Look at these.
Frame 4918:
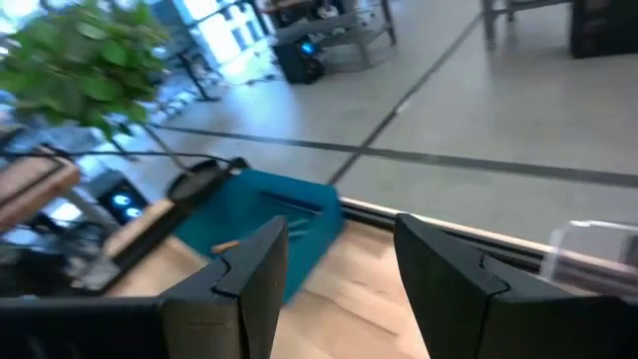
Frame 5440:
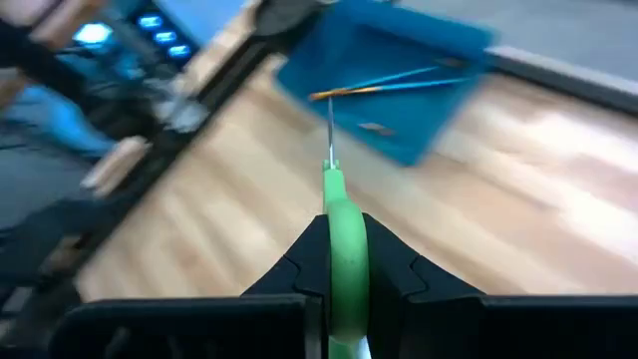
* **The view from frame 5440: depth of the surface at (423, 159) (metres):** 0.4
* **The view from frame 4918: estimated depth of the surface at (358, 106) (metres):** 2.8
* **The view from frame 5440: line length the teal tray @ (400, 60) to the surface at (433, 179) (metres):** 0.2
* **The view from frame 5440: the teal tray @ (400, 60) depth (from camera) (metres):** 0.5
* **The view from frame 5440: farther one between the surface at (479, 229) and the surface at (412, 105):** surface at (412, 105)
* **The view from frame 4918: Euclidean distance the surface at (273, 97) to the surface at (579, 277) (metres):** 3.7
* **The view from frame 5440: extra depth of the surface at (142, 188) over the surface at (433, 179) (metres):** 0.2
